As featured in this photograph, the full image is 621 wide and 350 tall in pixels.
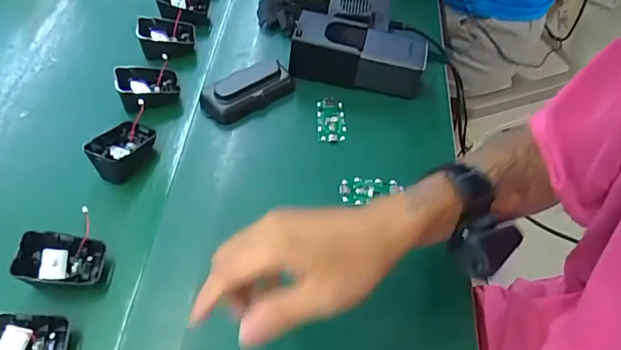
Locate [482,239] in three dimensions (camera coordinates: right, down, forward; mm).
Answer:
(131, 49, 354)

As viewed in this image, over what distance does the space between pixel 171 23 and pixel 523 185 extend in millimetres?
463

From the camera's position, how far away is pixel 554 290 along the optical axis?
1.614 feet

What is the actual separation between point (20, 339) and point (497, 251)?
0.378 m

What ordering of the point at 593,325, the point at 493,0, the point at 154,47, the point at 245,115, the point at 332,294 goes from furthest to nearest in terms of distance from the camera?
1. the point at 493,0
2. the point at 154,47
3. the point at 245,115
4. the point at 593,325
5. the point at 332,294

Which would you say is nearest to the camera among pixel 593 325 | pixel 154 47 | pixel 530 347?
pixel 593 325

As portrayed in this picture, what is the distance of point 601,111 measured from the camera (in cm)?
35.9

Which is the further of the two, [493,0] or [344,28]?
[493,0]

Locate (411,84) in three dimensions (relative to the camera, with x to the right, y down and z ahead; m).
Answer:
(0.122, -0.110, 0.565)

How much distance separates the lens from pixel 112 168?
46.0 cm

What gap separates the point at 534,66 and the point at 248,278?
2.750 ft

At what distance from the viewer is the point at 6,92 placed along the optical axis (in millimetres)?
553

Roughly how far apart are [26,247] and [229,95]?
244 mm

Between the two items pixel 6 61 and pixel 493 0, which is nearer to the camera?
pixel 6 61

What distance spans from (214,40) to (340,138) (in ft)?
0.790

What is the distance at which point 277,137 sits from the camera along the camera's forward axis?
52.3 centimetres

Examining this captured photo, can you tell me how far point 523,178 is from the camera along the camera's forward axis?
15.46 inches

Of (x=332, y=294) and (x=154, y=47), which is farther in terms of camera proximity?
(x=154, y=47)

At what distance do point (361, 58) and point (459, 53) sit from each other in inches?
14.22

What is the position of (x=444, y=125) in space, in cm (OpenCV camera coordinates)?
(16.0, -5.9, 55.6)

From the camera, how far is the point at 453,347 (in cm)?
41.2

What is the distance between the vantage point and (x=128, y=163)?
0.464m

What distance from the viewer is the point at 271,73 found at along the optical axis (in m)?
0.544
